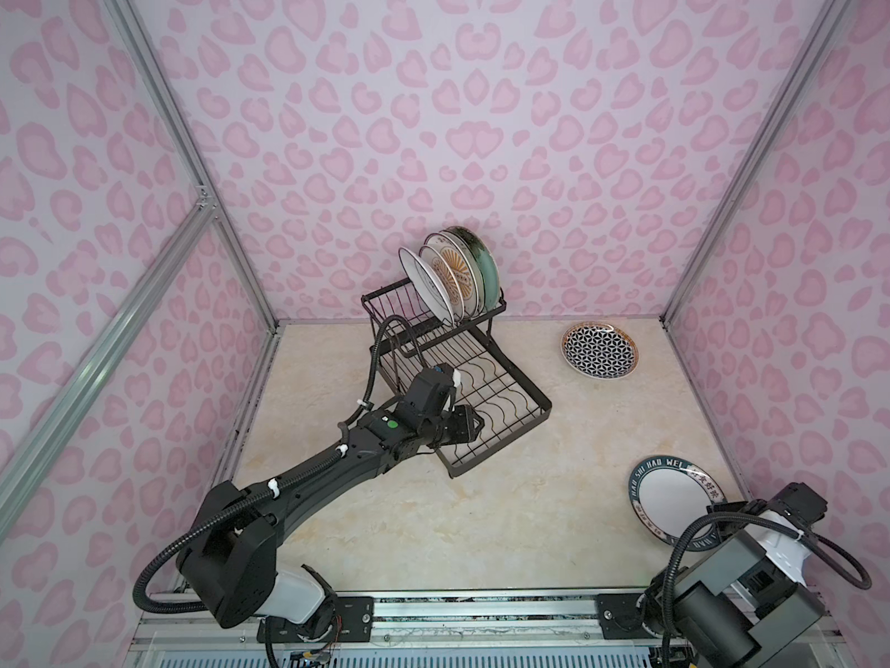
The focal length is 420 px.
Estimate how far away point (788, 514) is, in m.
0.604
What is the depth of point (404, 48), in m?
0.772
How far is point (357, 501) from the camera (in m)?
0.889
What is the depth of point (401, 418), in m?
0.643
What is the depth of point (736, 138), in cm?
87.5
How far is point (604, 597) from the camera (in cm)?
76.6
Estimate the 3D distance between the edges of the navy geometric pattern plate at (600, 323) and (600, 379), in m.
0.173
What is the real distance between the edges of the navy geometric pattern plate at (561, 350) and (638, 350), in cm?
20.3
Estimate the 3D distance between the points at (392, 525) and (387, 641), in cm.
20.1
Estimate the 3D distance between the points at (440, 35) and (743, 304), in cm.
86.8
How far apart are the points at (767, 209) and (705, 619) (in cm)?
85.1
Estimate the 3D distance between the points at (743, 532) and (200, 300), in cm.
107.0
